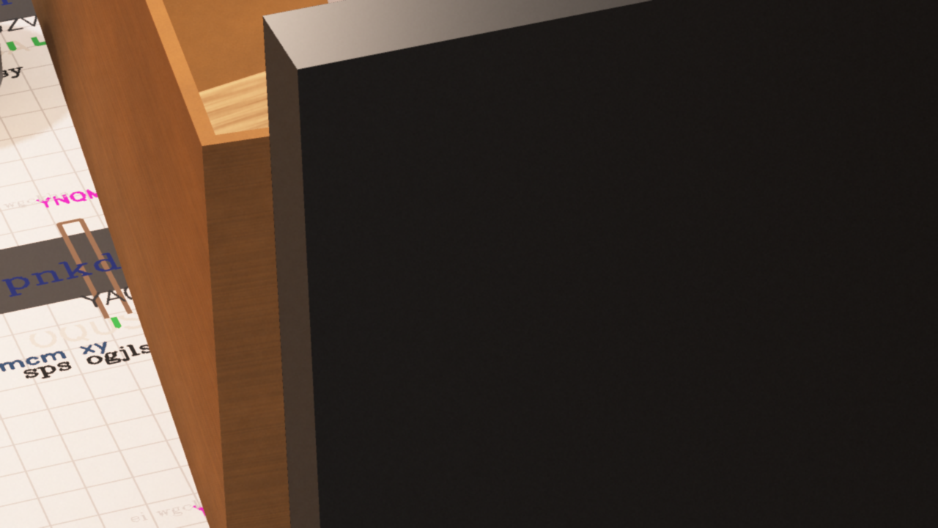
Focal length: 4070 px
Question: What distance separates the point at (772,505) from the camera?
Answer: Depth: 78 cm.

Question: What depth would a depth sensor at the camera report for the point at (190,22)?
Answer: Estimated at 164 cm.

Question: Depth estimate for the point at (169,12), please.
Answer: Estimated at 165 cm.

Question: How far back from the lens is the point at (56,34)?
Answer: It's about 160 cm away.

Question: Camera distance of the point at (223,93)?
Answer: It's 154 cm away.

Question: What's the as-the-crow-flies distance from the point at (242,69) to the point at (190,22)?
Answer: Approximately 4 cm.

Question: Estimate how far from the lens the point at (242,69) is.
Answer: I'd estimate 161 cm.

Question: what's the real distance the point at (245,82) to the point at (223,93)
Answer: Best guess: 1 cm.

